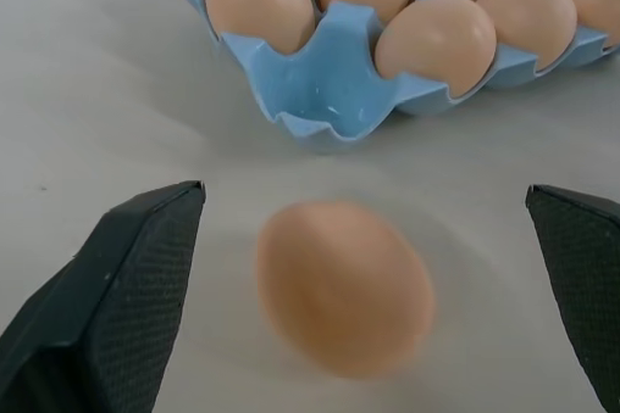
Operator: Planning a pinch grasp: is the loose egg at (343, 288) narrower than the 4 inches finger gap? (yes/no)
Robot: Yes.
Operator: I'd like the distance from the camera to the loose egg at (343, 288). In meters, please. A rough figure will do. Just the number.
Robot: 0.11
